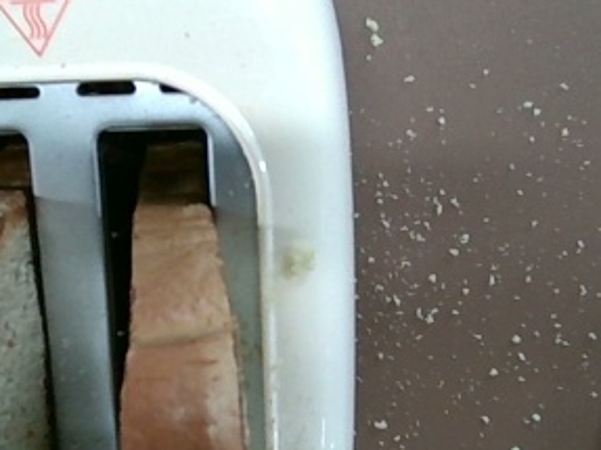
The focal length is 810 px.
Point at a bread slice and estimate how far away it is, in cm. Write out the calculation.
Position in the image: (183, 425)
Edge pixels: (122, 429), (243, 423)
Span in pixels = √((243 - 122)² + (429 - 423)²) = 121 px
True span ≈ 1.8 cm
Depth = focal length · true span / span in pixels = 810 · 1.8 / 121 = 12.0 cm
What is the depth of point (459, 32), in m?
0.33
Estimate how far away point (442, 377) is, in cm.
35.7
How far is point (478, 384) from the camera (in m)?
0.36
